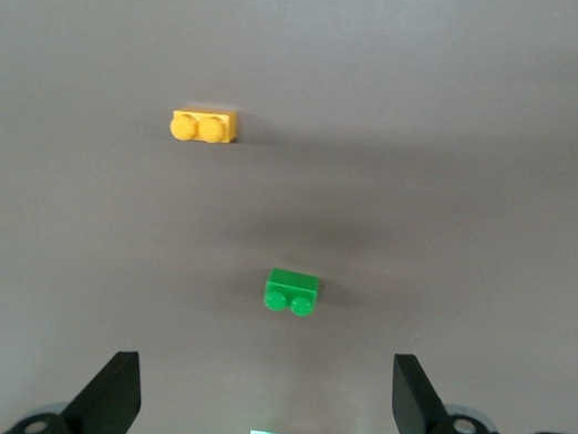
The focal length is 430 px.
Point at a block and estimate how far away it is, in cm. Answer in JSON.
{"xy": [288, 289], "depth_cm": 52.4}
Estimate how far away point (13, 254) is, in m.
0.595
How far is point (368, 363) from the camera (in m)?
0.598
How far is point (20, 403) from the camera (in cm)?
69.0
